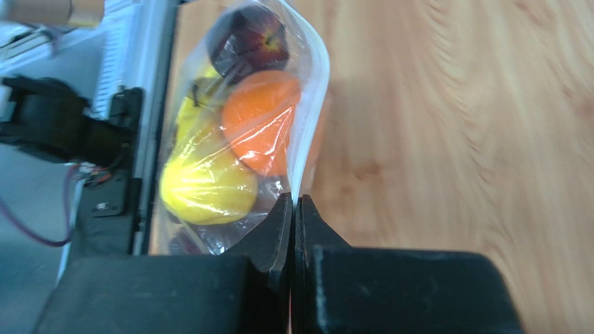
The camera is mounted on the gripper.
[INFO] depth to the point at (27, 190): 53 cm
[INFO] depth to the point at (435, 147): 28 cm
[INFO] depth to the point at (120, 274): 3 cm
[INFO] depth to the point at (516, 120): 25 cm
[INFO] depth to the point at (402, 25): 32 cm
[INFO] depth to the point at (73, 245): 43 cm
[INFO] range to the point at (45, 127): 33 cm
